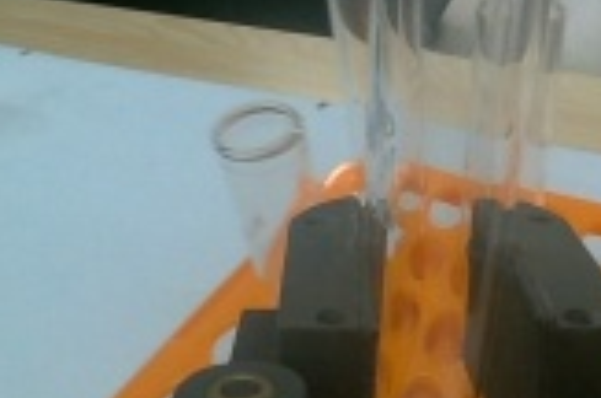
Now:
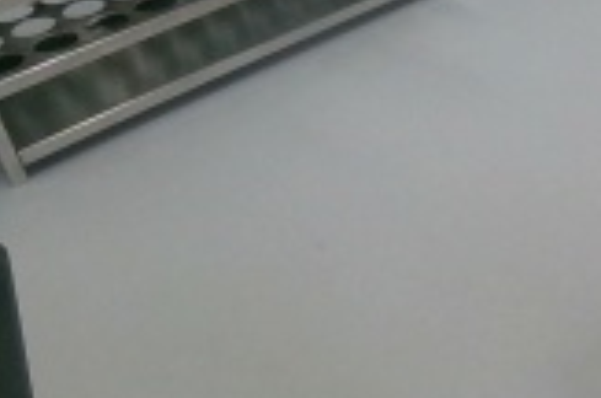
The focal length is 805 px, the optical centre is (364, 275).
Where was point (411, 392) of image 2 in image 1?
out of view
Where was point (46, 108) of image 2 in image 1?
out of view
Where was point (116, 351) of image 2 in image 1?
out of view
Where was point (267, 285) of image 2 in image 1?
out of view
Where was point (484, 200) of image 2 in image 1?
out of view
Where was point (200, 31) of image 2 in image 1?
out of view
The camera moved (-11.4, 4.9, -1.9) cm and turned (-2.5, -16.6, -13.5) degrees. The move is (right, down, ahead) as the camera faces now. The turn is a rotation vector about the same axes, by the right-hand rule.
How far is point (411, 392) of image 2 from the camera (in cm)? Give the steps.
Same point in image 1: out of view, so can't triangulate
Depth by eye ≈ 22.3 cm
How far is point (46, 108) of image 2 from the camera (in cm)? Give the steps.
Same point in image 1: out of view, so can't triangulate
Depth by eye ≈ 32.9 cm
